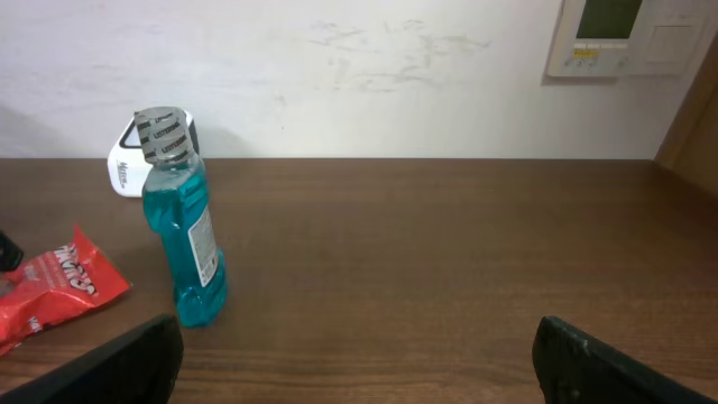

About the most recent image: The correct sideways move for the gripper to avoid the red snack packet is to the right.
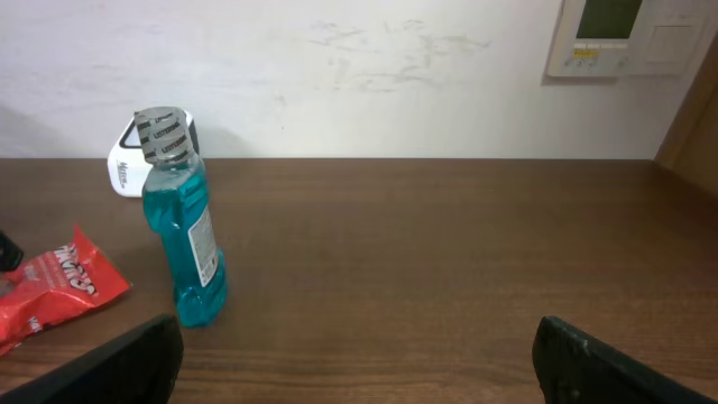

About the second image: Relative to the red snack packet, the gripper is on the right.
